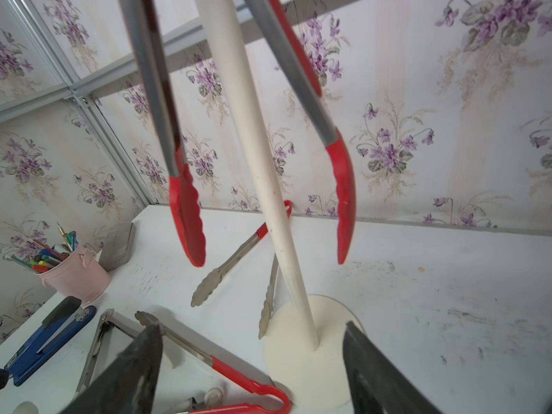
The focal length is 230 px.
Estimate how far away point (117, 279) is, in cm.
57.1
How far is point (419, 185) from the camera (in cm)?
42.9
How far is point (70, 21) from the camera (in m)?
0.548
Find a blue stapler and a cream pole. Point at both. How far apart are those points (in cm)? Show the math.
Blue stapler: at (68, 318), depth ≈ 47.2 cm
Cream pole: at (224, 50), depth ≈ 12.9 cm
Offset in the image plane ≈ 46.0 cm
Depth offset = 47.2 − 12.9 = 34.3 cm
Distance = √(offset in the image plane² + depth offset²) = √(46.0² + 34.3²) = 57.4 cm
